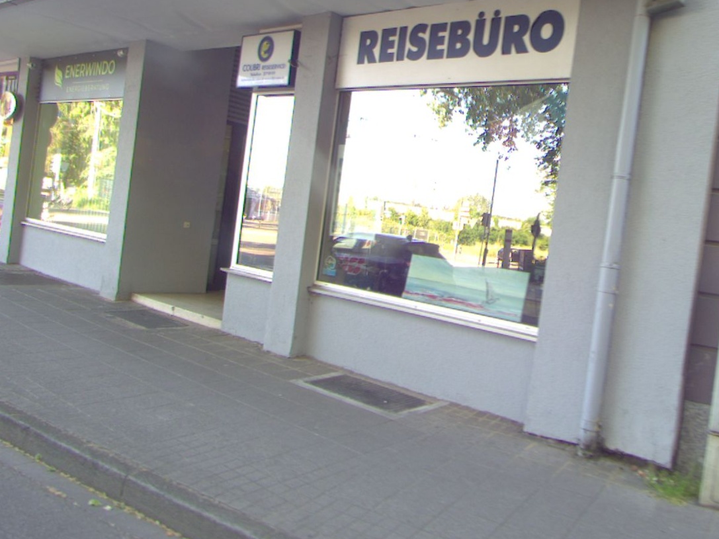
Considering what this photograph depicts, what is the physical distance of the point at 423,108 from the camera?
7243 millimetres

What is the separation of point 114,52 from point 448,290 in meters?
6.41

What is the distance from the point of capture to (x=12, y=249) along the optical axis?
36.7 feet

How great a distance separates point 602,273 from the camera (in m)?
4.16

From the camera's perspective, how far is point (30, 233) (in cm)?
1104

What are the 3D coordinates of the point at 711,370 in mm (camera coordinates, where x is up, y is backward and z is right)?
(-597, -3716, 2132)

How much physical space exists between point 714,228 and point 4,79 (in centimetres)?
1195

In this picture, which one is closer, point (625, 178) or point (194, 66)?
point (625, 178)

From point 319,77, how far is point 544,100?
213cm

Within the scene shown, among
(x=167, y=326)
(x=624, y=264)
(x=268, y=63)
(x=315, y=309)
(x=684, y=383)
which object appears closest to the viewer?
(x=684, y=383)

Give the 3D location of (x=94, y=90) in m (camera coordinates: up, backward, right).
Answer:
(2.41, -9.72, -3.65)

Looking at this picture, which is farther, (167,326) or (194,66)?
(194,66)

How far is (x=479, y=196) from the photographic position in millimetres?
9310

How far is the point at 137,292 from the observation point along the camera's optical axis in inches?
349

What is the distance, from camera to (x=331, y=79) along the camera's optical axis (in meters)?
6.21

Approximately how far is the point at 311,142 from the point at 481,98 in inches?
66.2

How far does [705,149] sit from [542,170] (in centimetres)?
651

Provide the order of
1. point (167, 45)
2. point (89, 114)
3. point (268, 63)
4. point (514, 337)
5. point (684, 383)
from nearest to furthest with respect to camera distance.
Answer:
1. point (684, 383)
2. point (514, 337)
3. point (268, 63)
4. point (167, 45)
5. point (89, 114)

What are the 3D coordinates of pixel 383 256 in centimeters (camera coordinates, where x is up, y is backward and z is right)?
(18, -967, 38)

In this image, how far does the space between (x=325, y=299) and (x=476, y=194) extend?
3.92 meters

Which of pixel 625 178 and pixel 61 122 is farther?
pixel 61 122

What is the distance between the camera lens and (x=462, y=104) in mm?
6669

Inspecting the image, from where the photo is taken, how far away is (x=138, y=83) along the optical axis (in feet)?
28.1
